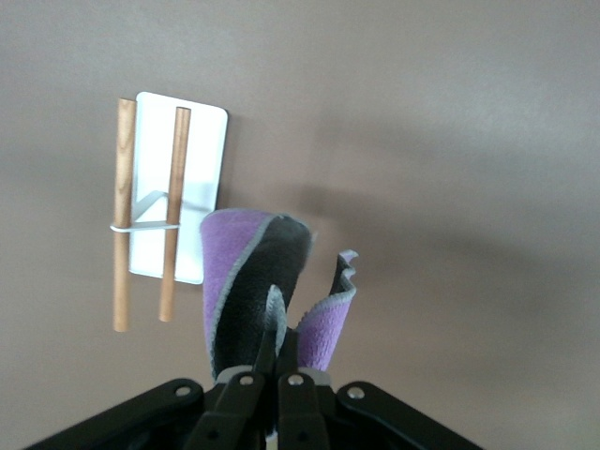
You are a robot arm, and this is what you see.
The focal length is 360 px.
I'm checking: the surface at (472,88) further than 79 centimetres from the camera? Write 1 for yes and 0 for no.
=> 0
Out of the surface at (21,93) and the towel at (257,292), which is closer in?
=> the towel at (257,292)
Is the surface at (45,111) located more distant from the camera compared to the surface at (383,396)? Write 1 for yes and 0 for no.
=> 1
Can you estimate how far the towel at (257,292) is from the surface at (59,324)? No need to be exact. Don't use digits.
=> fifty centimetres
